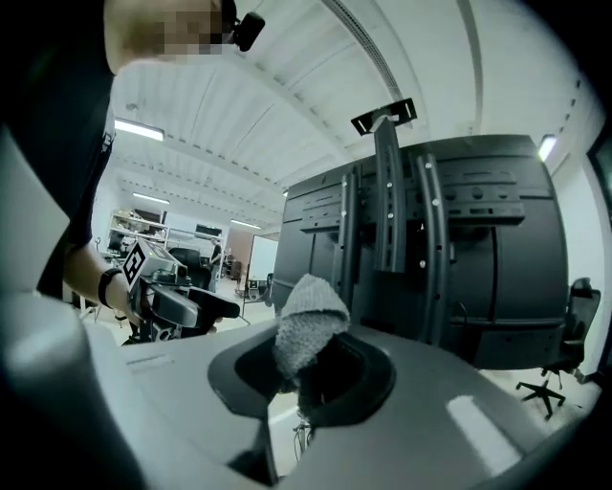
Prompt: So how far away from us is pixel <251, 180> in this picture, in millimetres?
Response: about 2704 millimetres

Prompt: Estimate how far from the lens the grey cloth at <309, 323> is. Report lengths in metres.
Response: about 0.072 metres

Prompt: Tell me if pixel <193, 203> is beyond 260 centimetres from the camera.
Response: yes

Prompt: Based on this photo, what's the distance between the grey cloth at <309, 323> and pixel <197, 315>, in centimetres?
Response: about 13.4 centimetres

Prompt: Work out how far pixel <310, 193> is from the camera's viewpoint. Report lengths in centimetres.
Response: about 70.1 centimetres

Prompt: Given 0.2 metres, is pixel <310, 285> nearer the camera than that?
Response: yes

